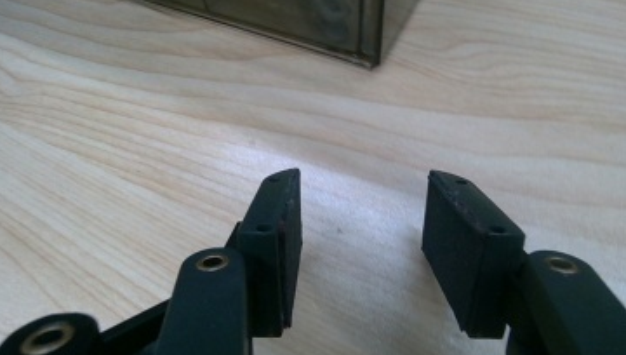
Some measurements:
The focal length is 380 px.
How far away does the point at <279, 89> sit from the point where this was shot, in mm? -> 148 millimeters from the camera.
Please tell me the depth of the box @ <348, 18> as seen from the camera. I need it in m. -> It's roughly 0.135 meters from the lens.
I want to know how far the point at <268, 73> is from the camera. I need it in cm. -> Maybe 15.3 centimeters.
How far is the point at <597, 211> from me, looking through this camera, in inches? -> About 4.3 inches from the camera.
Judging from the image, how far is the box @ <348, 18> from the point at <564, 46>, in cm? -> Best guess: 8.8 centimeters.
